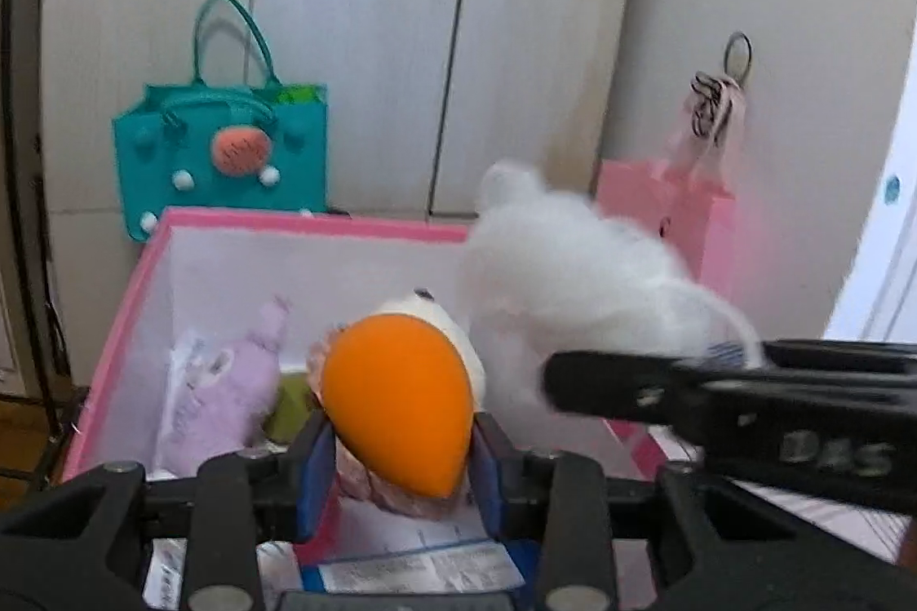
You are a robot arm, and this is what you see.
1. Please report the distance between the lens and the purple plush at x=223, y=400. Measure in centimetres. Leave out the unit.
28.4
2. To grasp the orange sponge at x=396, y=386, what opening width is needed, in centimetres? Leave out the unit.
3.8
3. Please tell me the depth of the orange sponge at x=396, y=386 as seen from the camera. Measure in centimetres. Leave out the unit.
14.1
